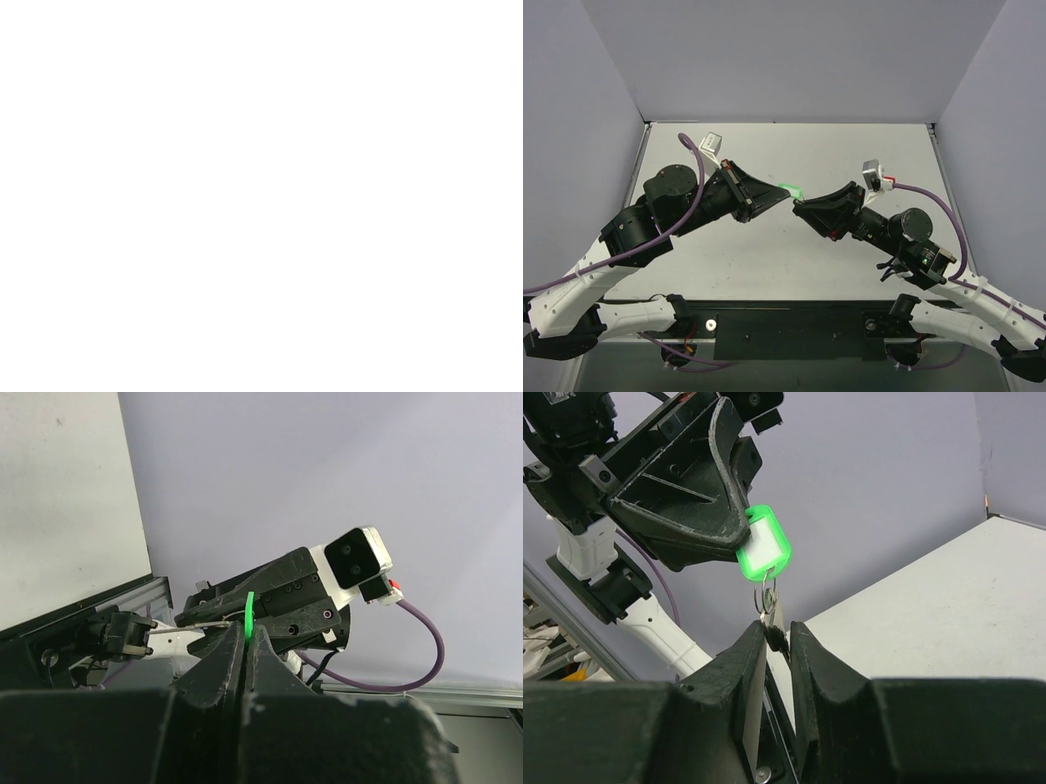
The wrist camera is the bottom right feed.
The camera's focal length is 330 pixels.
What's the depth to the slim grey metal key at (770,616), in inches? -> I'd say 6 in.
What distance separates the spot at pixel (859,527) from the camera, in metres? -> 0.81 m, roughly.
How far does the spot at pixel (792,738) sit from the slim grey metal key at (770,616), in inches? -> 20 in
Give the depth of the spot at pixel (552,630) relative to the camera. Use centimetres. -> 120 cm from the camera.
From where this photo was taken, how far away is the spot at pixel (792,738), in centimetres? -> Somewhere near 58 cm.
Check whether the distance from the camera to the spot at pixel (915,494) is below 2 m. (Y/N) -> Y
